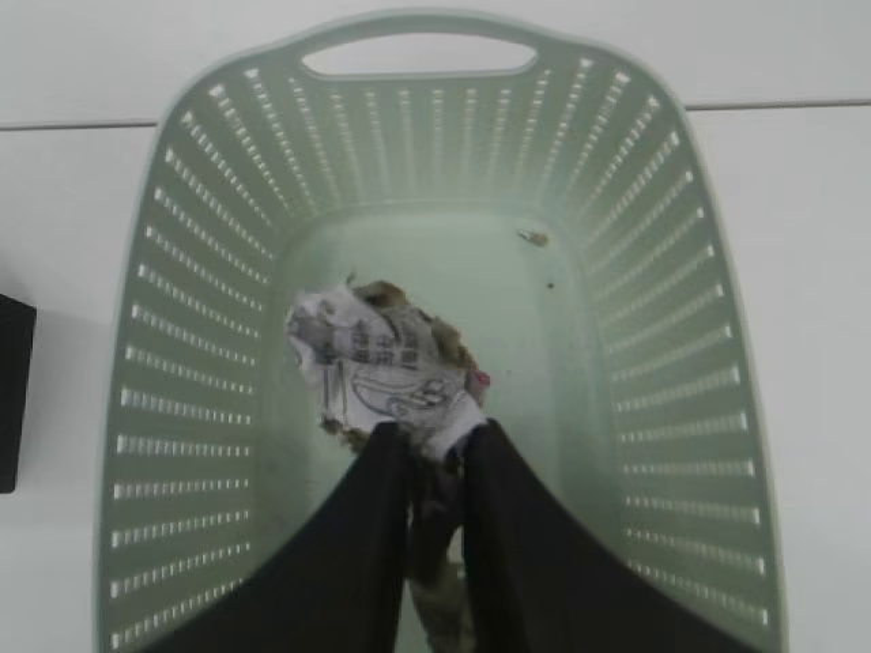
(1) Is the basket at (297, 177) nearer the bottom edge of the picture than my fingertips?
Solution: Nope.
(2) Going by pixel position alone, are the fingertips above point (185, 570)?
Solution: Yep.
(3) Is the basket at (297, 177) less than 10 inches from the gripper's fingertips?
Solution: Yep.
